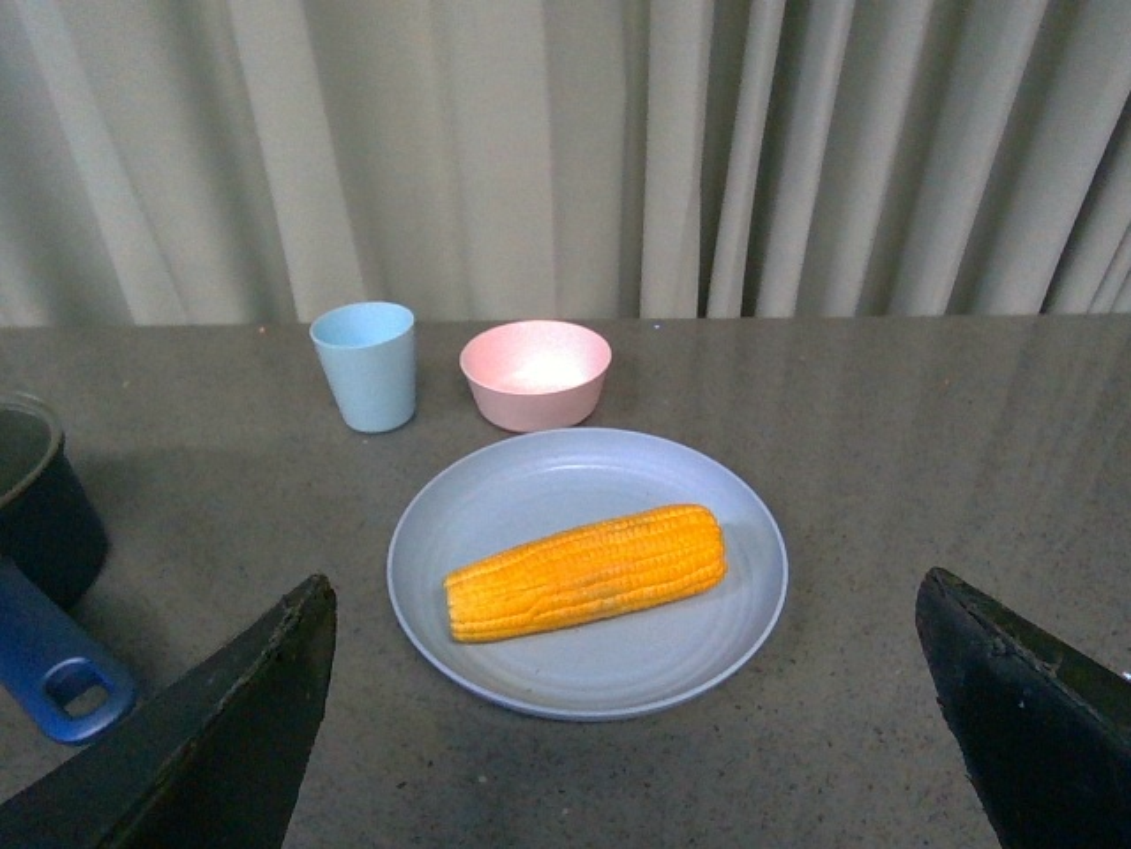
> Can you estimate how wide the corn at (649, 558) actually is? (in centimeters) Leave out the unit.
4.9
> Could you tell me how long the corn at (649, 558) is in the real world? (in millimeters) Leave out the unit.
149
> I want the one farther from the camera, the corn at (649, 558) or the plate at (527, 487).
plate
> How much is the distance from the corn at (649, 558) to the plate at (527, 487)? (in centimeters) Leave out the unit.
13.1
